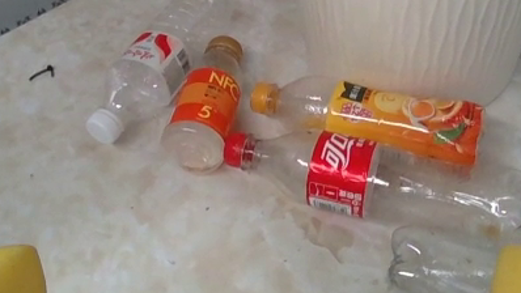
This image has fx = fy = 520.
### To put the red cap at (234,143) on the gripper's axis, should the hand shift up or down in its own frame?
down

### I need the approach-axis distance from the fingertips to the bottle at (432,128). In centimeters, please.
28.5

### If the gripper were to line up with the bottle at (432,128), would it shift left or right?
right

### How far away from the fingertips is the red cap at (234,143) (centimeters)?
35.1

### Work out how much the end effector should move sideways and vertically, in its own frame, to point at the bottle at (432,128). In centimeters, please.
right 13.4, down 14.6

